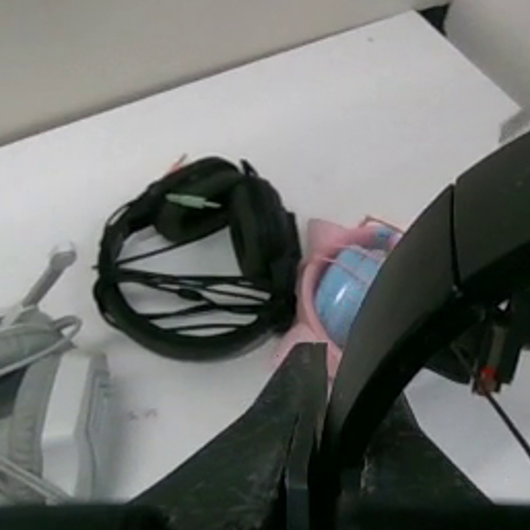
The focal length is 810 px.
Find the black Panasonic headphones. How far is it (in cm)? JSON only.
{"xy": [205, 196], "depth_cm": 67.8}
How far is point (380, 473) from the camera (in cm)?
8.9
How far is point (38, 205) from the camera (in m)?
0.724
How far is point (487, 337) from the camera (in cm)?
46.1
